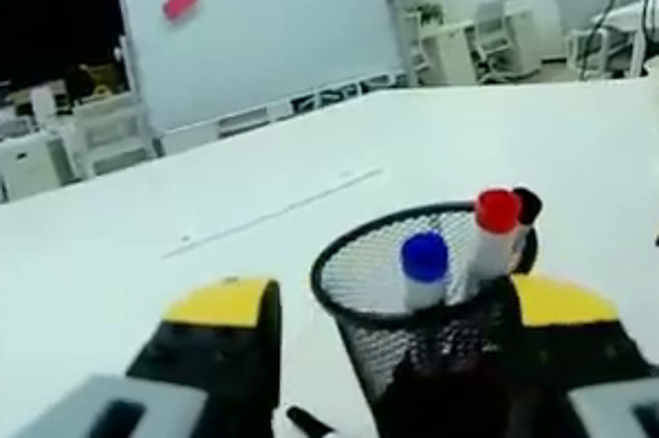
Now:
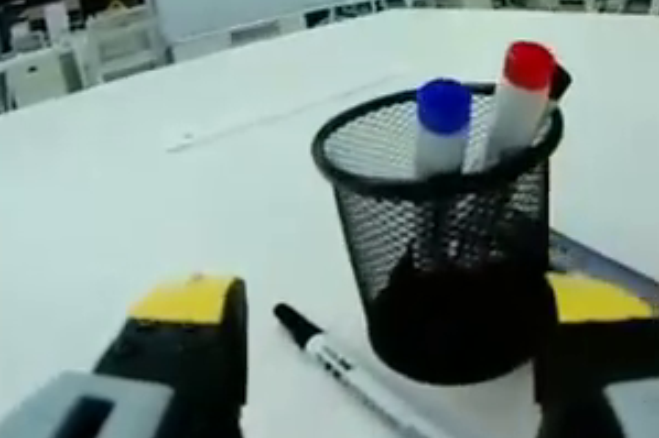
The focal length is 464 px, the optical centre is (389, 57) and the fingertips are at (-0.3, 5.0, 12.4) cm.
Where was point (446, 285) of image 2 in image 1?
[442, 383]
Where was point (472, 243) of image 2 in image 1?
[465, 343]
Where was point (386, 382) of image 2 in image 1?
out of view
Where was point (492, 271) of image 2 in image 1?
[483, 365]
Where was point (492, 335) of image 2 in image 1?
[486, 421]
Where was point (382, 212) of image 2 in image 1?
[379, 336]
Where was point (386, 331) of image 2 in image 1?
[391, 425]
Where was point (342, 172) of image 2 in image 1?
[339, 306]
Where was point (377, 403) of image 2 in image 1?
out of view
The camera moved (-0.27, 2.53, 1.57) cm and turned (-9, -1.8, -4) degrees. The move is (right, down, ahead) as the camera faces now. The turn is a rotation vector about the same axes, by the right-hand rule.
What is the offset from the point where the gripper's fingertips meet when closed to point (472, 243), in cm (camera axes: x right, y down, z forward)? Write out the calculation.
Same point in image 1: (465, 343)
Lens distortion: too large to triangulate
Depth ≈ 12.9 cm
Right of the camera ≈ 2.5 cm
Down from the camera ≈ 5.5 cm
Offset = (right, down, depth) - fingertips = (2.5, 5.5, 12.9) - (-0.3, 5.0, 12.4) = (2.8, 0.5, 0.5) cm
Between the fingers? maybe
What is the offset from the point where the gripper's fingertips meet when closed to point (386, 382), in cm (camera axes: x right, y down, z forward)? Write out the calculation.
Same point in image 1: out of view, so can't triangulate
Depth ≈ 15.2 cm
Right of the camera ≈ -0.1 cm
Down from the camera ≈ 13.0 cm
Offset = (right, down, depth) - fingertips = (-0.1, 13.0, 15.2) - (-0.3, 5.0, 12.4) = (0.2, 8.0, 2.8) cm
Between the fingers? no
